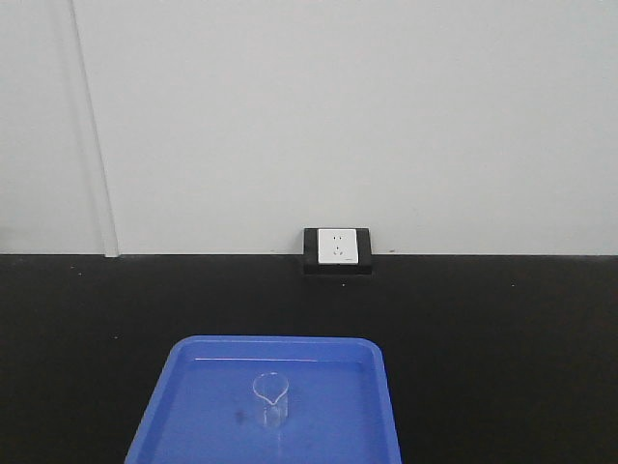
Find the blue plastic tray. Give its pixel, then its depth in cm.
(208, 385), 72.5 cm
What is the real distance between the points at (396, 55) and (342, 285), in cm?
47.0
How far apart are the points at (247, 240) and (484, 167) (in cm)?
54.2
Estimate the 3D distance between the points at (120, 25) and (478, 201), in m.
0.812
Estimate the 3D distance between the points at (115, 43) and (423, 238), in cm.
75.1
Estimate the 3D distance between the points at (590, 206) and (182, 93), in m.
0.901
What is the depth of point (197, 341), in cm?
77.4
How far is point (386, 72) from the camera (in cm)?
93.0
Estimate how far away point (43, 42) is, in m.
0.900
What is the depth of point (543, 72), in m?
0.934
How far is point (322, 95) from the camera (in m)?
0.945
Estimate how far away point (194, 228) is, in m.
1.070
